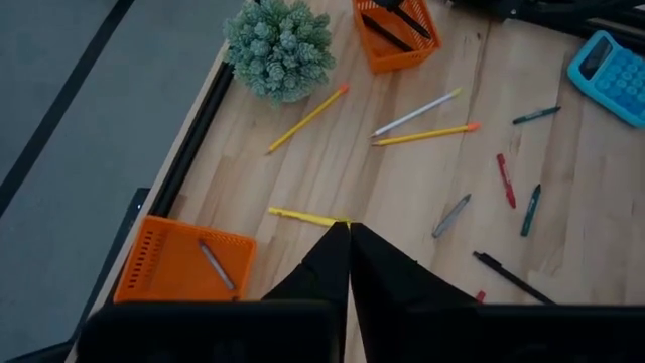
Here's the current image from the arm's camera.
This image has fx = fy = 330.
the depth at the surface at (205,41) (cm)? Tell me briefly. Estimated at 149.2 centimeters.
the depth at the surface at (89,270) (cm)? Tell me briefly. Estimated at 120.5 centimeters.
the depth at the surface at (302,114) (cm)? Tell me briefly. Estimated at 52.4 centimeters.
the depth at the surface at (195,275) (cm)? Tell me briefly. Estimated at 45.1 centimeters.
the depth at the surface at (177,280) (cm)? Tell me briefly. Estimated at 44.8 centimeters.
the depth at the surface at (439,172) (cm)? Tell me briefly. Estimated at 50.7 centimeters.
